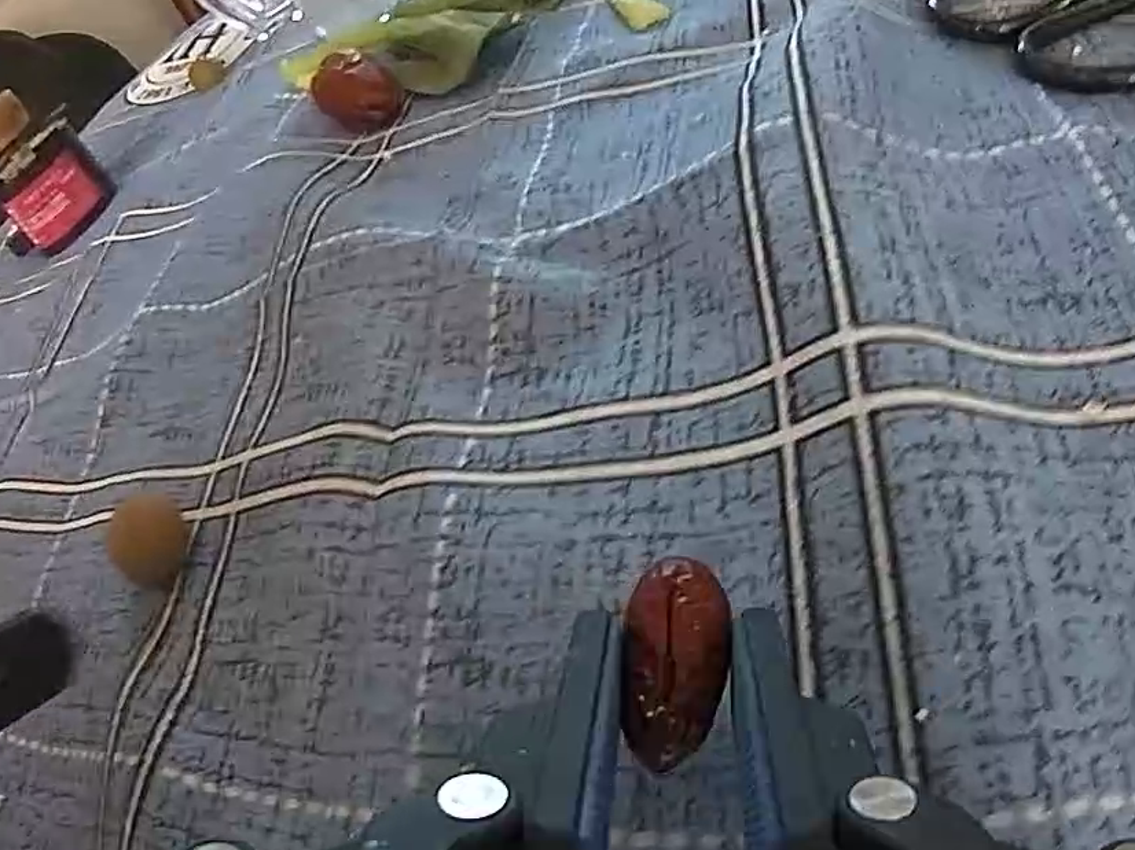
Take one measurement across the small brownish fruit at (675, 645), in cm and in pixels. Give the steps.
Real span ~ 3.0 cm
Edge pixels: (674, 768), (677, 558)
Span in the image = sqrt((677 - 674)**2 + (768 - 558)**2) = 210 px
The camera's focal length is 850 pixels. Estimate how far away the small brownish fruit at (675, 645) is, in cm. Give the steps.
Distance = focal length * real span / span in the image = 850 * 3.0 / 210 = 12.1 cm
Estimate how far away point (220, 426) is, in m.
0.21
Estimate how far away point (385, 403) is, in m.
0.19
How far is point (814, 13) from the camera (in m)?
0.24
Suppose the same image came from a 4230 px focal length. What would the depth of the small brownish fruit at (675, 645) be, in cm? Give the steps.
Distance = focal length * real span / span in the image = 4230 * 3.0 / 210 = 60.4 cm
